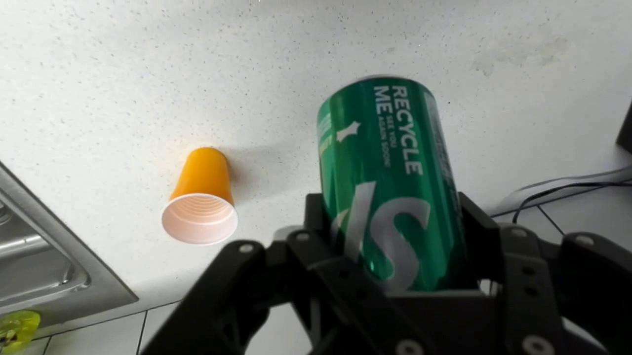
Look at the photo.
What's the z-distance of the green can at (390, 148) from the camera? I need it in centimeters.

13.6

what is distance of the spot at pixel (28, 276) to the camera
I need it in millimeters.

678

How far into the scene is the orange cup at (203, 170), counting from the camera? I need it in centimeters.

46.2

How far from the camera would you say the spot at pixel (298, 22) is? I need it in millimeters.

427

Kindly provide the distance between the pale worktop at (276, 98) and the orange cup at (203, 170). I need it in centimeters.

13.4

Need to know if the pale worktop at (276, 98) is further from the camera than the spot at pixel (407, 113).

yes

